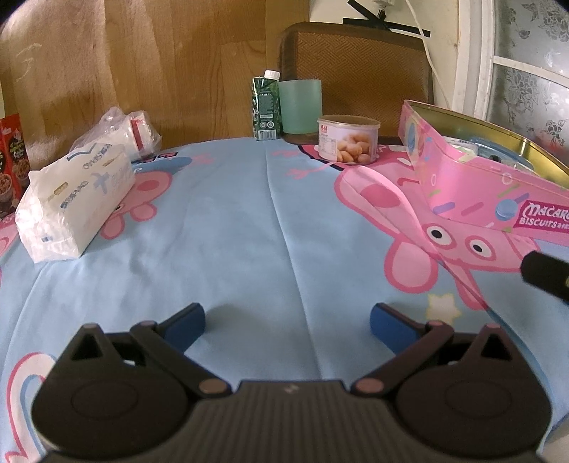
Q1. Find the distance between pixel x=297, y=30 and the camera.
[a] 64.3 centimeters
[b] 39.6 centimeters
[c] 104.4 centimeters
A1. b

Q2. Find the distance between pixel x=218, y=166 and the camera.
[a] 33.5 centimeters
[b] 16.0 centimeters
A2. a

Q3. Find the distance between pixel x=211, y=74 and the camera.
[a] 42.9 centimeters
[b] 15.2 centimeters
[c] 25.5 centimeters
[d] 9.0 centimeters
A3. a

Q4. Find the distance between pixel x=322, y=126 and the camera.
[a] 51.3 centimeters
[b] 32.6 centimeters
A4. b

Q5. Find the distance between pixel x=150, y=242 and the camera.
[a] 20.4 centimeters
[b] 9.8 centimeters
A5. a

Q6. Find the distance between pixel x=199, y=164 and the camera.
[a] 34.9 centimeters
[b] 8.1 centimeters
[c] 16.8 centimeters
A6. a

